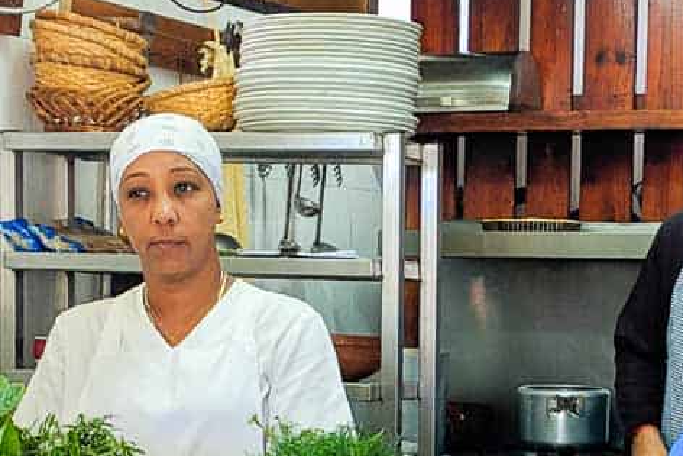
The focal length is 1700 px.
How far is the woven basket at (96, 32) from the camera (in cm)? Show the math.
Opposite edges: (31, 22), (146, 41)
Real size ≈ 27.4 cm
Size in pixels = √((146 - 31)² + (41 - 22)²) = 117 px
Distance = focal length × real size / size in pixels = 1700 × 27.4 / 117 = 398.1 cm
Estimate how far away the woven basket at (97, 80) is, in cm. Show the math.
Opposite edges: (31, 75), (150, 84)
Real size ≈ 28.5 cm
Size in pixels = √((150 - 31)² + (84 - 75)²) = 119 px
Distance = focal length × real size / size in pixels = 1700 × 28.5 / 119 = 407.1 cm
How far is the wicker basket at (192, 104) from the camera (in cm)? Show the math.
Opposite edges: (144, 105), (234, 104)
Real size ≈ 22.1 cm
Size in pixels = √((234 - 144)² + (105 - 104)²) = 90 px
Distance = focal length × real size / size in pixels = 1700 × 22.1 / 90 = 417.4 cm
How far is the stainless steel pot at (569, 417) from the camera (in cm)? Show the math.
Opposite edges: (517, 417), (610, 417)
Real size ≈ 26.7 cm
Size in pixels = 610 - 517 = 93 px
Distance = focal length × real size / size in pixels = 1700 × 26.7 / 93 = 488.1 cm
